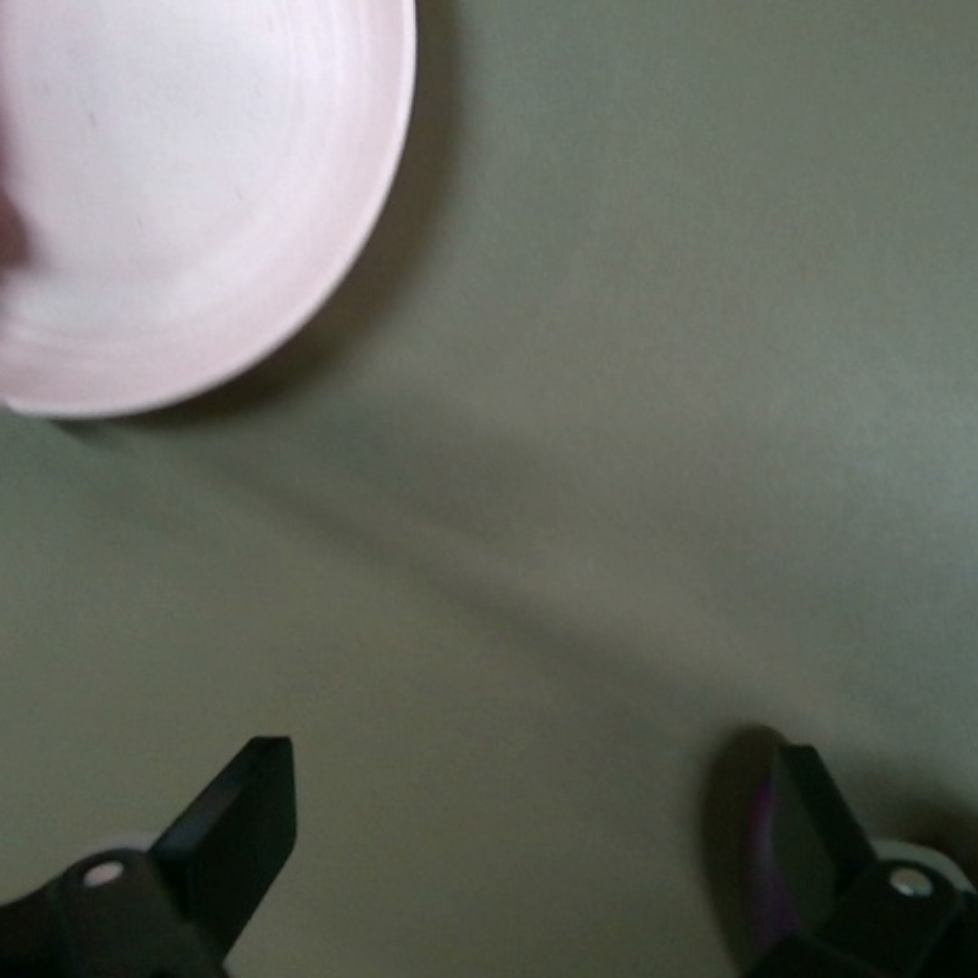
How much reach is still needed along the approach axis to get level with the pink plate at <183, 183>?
78 millimeters
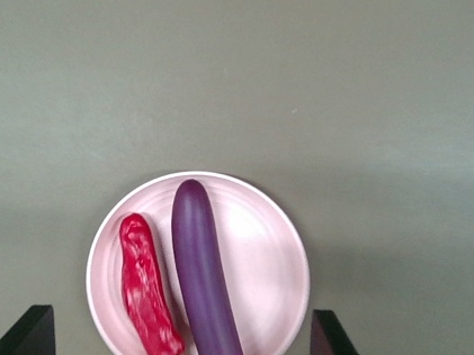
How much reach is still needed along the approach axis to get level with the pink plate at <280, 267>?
235 millimeters
